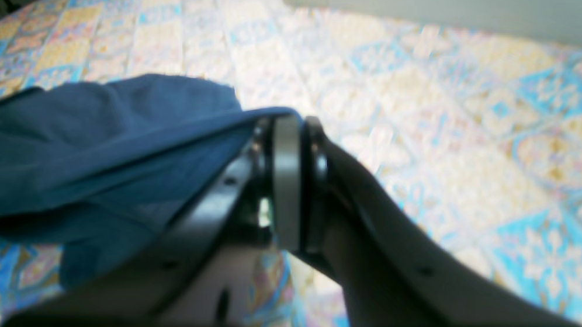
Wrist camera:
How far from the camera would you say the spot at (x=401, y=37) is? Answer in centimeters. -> approximately 52.1 centimeters
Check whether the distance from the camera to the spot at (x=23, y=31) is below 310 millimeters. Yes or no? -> no
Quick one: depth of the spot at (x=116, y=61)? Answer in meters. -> approximately 0.557 meters
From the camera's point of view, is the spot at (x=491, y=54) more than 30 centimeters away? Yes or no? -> yes
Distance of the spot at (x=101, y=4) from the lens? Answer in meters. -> approximately 0.703 meters
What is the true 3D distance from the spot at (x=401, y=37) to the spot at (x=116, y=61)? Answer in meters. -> approximately 0.492 meters
